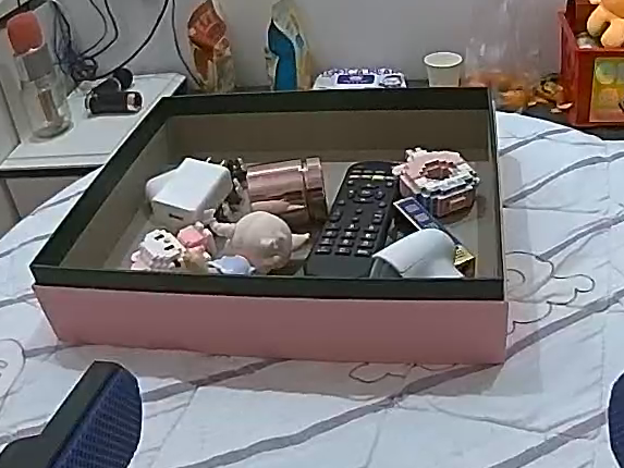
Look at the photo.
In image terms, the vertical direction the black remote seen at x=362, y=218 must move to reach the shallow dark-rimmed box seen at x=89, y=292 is down.
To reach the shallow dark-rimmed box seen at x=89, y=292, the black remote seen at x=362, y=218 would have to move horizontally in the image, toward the left.
